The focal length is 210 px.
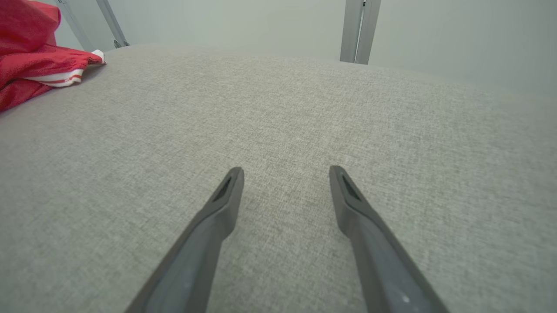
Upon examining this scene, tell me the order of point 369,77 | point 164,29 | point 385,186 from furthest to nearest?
point 164,29 → point 369,77 → point 385,186

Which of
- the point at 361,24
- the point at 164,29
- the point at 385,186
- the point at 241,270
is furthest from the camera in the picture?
the point at 164,29

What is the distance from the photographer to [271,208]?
107 millimetres

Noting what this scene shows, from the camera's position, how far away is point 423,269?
83mm

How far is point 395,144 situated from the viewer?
13.3cm

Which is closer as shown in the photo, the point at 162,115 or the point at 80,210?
the point at 80,210

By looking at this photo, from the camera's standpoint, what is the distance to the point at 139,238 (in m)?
0.101

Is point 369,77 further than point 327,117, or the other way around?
point 369,77

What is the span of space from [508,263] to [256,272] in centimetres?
10.1

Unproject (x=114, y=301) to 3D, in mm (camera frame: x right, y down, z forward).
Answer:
(-66, 59, 83)

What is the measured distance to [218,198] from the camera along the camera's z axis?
0.285 feet

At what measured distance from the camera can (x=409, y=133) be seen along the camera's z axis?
140mm

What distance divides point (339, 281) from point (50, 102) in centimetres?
32.3

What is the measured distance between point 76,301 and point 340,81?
22.9cm

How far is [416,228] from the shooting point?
0.310 ft

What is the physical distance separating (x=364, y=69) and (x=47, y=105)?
0.342m

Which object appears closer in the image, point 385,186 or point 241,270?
point 241,270

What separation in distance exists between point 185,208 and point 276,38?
2.000 ft

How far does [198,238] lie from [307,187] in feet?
0.205

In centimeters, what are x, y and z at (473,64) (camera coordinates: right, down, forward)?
(40.1, -19.0, 42.6)

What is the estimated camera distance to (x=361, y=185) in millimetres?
113

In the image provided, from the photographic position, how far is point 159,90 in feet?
0.703

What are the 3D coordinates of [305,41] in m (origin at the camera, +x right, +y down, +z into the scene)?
(0.072, -0.306, 0.571)
